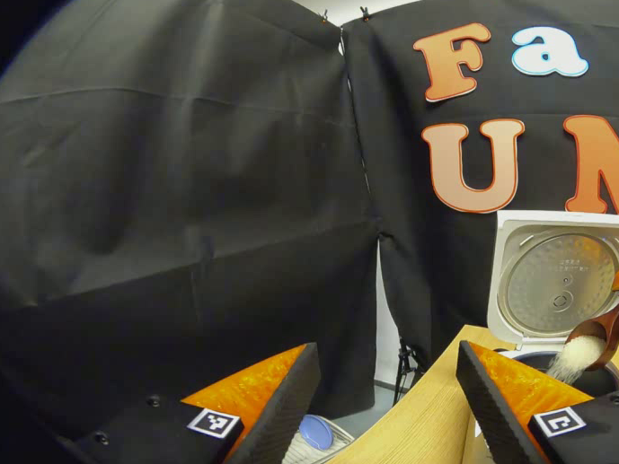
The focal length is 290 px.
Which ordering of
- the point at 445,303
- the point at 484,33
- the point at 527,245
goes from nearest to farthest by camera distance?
the point at 527,245 → the point at 484,33 → the point at 445,303

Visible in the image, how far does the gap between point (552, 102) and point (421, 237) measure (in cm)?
69.3

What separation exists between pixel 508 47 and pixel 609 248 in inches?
30.19

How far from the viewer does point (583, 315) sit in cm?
27.6

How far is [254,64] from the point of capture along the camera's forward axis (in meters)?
0.676

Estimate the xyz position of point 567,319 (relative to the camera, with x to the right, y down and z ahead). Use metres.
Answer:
(0.394, 0.164, 0.295)

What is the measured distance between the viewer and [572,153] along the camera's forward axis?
0.473 m

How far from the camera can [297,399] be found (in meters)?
0.108

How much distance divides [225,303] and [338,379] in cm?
66.3

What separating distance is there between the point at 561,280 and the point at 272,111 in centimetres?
78.7

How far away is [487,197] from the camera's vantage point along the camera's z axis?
2.338ft

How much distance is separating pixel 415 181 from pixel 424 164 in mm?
82

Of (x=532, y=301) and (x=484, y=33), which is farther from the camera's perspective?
(x=484, y=33)

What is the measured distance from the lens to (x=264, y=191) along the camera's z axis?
0.694m

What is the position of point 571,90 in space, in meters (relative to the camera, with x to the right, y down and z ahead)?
(0.658, -0.451, 0.428)

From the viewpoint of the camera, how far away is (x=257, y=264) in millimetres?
664

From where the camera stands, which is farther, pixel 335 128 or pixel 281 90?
pixel 335 128

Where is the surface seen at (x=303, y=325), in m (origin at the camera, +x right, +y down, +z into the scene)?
(-0.028, 0.298, 0.779)

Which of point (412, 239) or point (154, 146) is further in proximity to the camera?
point (412, 239)

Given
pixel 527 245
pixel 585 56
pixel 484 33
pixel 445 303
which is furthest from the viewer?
pixel 445 303

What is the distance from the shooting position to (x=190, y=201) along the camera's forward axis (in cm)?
55.4

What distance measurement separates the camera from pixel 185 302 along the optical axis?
1.725 feet

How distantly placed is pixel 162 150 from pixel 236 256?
0.304 metres
